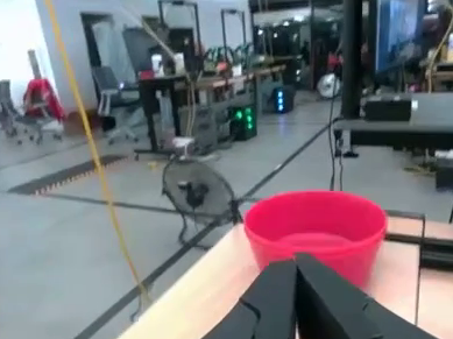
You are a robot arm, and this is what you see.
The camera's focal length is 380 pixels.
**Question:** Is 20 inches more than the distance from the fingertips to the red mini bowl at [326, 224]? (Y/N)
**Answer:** Y

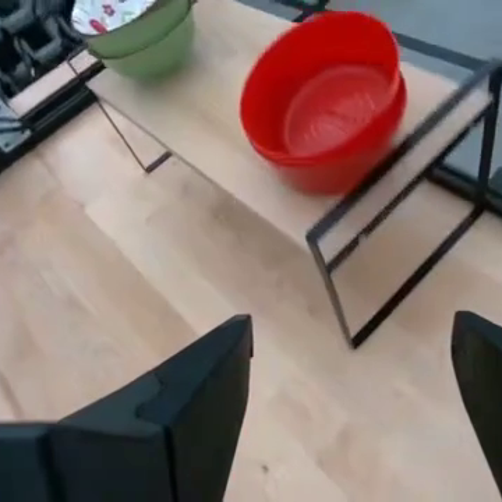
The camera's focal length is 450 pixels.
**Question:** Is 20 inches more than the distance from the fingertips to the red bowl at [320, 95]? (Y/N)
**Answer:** Y

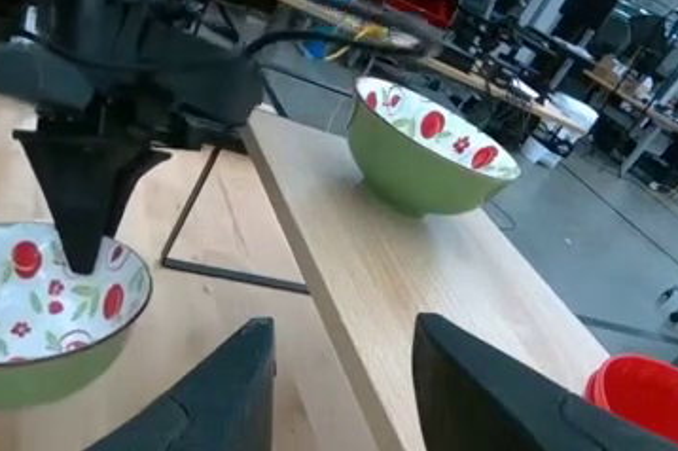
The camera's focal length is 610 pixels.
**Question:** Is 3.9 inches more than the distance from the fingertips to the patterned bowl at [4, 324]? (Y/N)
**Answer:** N

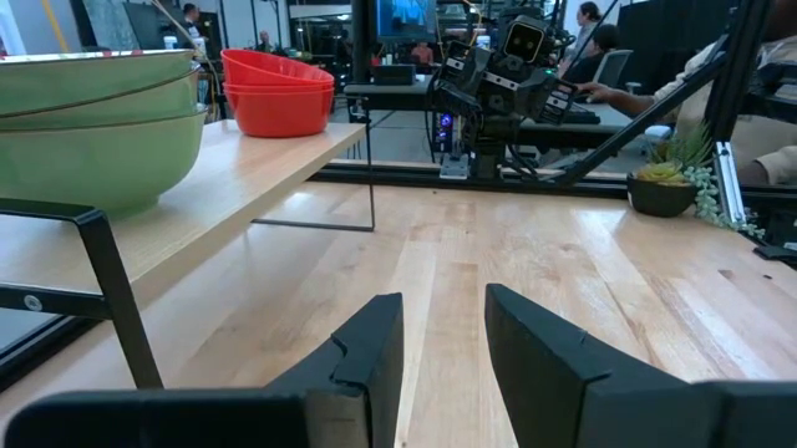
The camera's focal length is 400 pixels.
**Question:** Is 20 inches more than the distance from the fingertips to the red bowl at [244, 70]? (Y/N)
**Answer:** Y

